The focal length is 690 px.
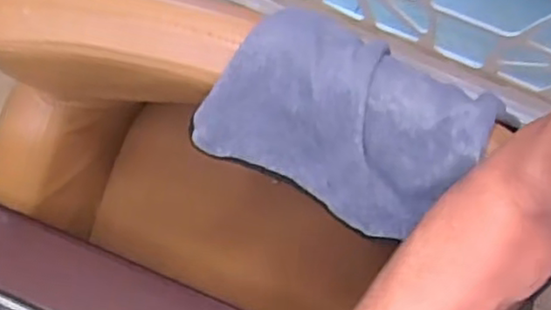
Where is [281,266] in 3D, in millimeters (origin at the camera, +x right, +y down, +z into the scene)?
(9, 158, 972)

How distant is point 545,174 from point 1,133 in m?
0.622

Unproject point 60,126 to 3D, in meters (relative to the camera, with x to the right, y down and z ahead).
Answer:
(-0.253, -0.034, 0.823)

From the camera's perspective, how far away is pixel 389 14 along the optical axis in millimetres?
1706

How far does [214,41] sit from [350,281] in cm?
49.8

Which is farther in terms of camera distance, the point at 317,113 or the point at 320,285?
the point at 320,285

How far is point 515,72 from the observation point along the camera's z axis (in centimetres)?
165.1

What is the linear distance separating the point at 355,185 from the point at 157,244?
470mm

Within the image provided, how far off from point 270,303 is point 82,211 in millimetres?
283

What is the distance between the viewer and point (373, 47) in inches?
21.99

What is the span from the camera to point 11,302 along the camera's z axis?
0.644 meters

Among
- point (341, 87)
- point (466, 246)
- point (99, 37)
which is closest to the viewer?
point (466, 246)

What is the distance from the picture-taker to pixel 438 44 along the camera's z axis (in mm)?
1717

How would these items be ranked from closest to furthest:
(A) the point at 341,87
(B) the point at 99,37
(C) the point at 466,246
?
(C) the point at 466,246 → (A) the point at 341,87 → (B) the point at 99,37

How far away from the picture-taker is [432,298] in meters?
0.455

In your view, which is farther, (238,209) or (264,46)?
(238,209)

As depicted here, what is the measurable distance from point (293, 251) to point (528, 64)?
37.24 inches

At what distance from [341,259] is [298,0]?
103.1cm

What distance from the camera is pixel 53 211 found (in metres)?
0.881

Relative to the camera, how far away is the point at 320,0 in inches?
69.22

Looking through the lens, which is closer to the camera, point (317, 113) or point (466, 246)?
point (466, 246)

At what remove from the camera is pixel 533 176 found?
1.396 ft

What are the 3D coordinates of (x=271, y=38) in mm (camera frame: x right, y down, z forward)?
(-3, -92, 554)
